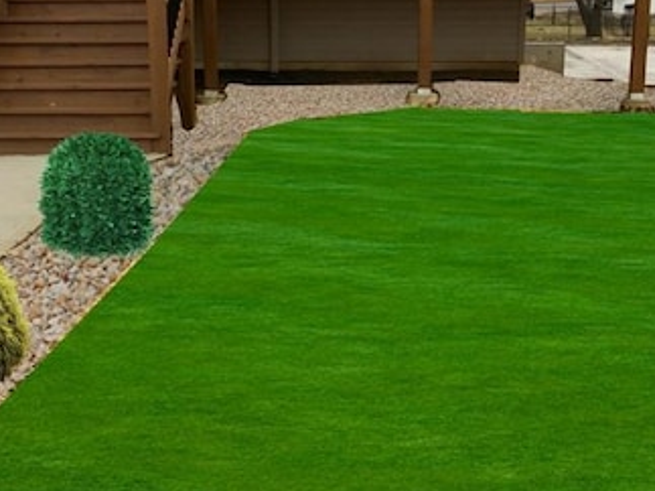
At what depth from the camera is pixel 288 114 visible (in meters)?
11.7

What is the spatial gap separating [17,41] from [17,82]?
1.64 feet

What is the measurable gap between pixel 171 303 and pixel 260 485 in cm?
199

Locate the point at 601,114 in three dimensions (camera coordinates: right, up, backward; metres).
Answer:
(3.08, 1.48, -11.79)

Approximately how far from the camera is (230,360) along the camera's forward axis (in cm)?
479

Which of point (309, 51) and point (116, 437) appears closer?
point (116, 437)

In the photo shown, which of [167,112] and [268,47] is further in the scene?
[268,47]

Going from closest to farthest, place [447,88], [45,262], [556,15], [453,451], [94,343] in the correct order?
[453,451], [94,343], [45,262], [447,88], [556,15]

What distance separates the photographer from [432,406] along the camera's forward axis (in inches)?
172

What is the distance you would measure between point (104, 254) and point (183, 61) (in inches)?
161

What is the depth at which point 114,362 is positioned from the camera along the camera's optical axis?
15.7 ft

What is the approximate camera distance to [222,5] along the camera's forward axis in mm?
14330

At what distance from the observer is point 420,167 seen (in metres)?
8.74

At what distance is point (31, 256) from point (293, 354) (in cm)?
245

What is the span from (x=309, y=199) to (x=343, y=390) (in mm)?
3333

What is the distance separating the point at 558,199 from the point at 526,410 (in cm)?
366

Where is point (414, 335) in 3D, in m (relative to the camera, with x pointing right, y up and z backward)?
(0.42, -0.43, -5.11)

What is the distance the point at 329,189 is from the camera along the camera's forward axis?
8008 millimetres

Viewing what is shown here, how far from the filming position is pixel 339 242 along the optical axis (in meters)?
6.64

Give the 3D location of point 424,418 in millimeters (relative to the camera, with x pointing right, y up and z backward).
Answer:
(387, -690, -4247)

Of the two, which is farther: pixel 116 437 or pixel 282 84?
pixel 282 84

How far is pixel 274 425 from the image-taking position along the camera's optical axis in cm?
418

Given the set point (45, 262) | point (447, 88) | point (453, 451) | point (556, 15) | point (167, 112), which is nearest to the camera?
point (453, 451)
